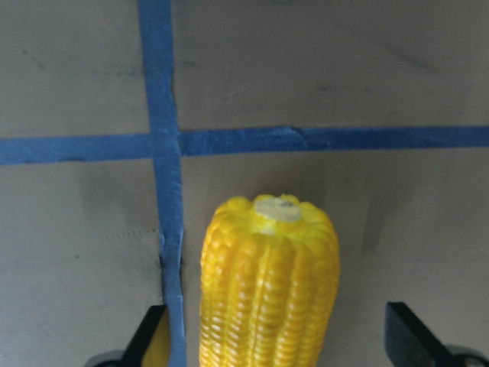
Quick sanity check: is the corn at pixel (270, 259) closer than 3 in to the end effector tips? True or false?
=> true
